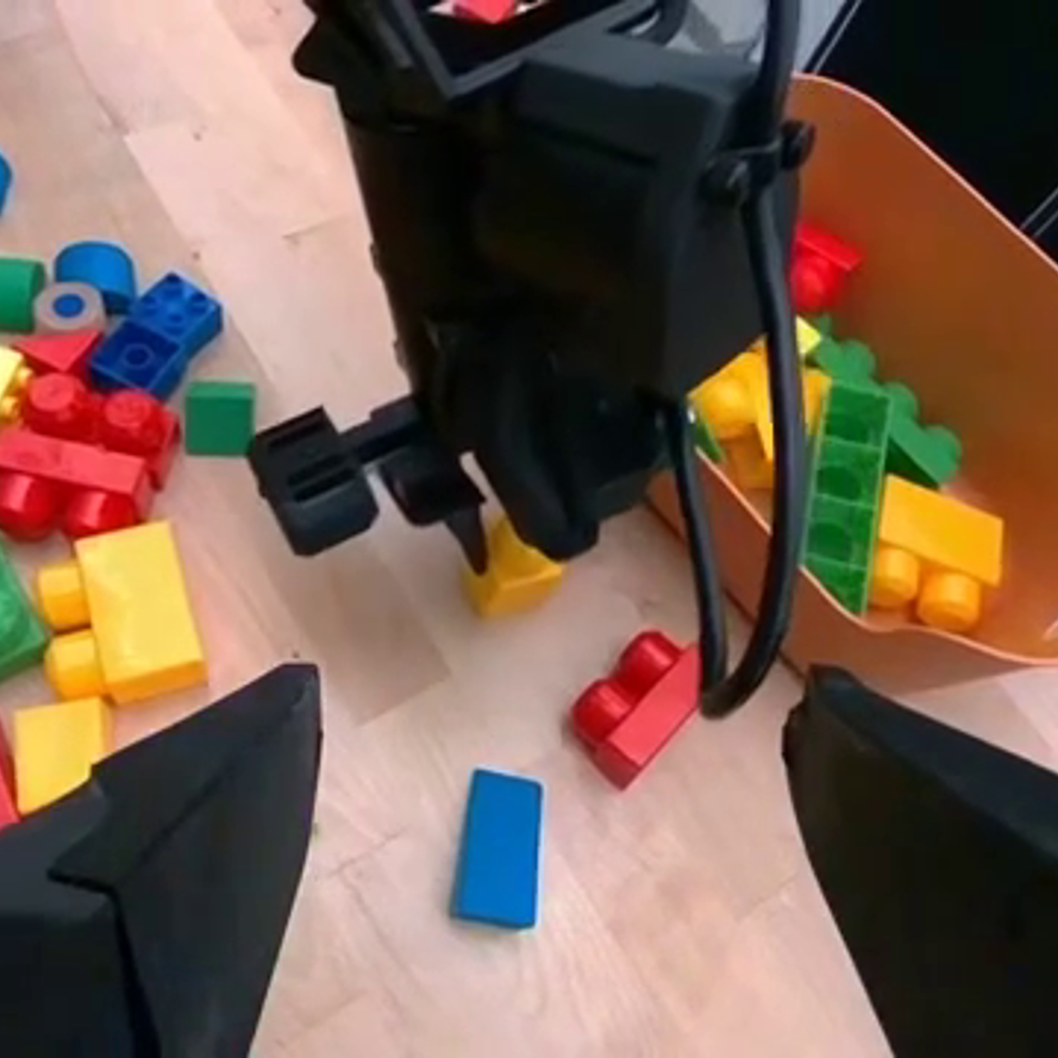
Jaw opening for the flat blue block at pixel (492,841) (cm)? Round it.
About 3 centimetres across.
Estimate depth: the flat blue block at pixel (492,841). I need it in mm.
Close to 371 millimetres.
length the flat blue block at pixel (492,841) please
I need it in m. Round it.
It's 0.06 metres long.
